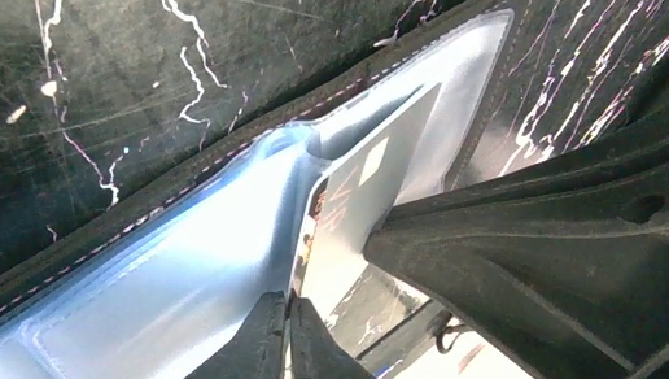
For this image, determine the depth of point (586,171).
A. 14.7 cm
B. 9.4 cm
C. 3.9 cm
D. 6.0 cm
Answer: A
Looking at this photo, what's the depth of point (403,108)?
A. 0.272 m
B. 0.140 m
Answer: B
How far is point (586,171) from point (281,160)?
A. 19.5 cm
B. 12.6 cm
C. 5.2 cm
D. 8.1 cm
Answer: D
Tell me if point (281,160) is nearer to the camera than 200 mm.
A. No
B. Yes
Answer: B
